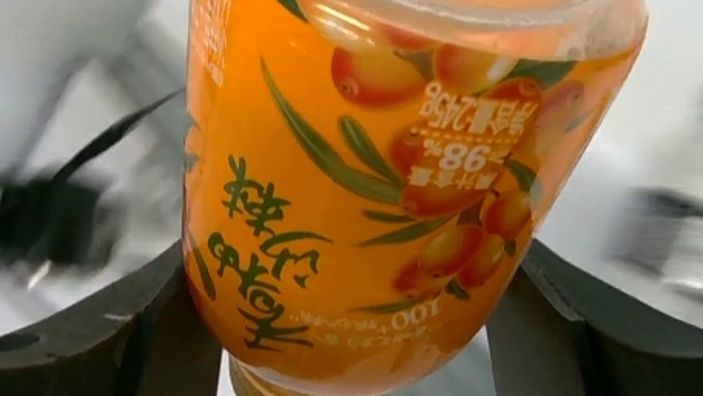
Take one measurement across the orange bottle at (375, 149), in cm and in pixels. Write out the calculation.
Real span ≈ 5.2 cm
Endpoints: (187, 140), (577, 159)
Span in pixels = √((577 − 187)² + (159 − 140)²) = 390 px
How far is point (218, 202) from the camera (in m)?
0.08
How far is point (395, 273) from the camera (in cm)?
7.7
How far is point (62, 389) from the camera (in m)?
0.06
